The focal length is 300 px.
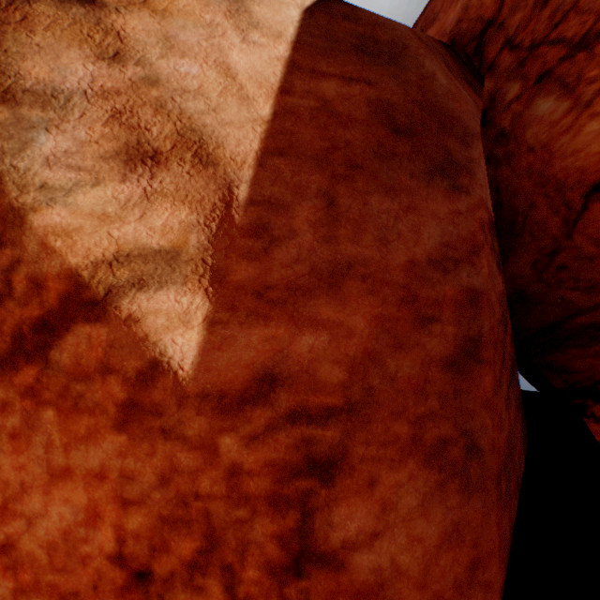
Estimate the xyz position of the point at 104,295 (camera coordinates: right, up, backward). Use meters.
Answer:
(-1.04, 0.02, -1.60)

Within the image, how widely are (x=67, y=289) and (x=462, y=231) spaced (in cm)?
254

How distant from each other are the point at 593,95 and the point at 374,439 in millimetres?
4374

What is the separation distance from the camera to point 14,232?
161cm

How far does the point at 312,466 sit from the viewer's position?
168 cm

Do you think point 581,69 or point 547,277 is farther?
point 547,277

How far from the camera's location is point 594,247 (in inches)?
147

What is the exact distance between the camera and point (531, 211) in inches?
168

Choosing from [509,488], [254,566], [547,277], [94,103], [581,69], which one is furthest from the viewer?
[547,277]

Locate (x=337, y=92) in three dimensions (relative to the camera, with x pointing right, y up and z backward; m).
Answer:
(0.28, 1.50, -2.17)

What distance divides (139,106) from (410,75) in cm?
199

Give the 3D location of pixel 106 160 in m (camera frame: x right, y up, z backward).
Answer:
(-1.12, 0.80, -1.73)

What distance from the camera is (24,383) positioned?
165 cm

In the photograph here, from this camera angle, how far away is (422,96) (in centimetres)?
232

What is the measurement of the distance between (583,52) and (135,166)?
4.76 m

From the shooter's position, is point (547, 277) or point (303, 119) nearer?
point (303, 119)

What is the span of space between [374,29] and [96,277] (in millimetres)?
2726

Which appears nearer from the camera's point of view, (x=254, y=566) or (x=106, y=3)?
(x=254, y=566)

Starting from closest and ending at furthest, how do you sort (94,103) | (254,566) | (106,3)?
1. (254,566)
2. (94,103)
3. (106,3)

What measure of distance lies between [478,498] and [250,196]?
2439 mm

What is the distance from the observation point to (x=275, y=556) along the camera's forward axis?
5.36 ft

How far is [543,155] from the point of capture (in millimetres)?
3984

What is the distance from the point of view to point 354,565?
1714mm
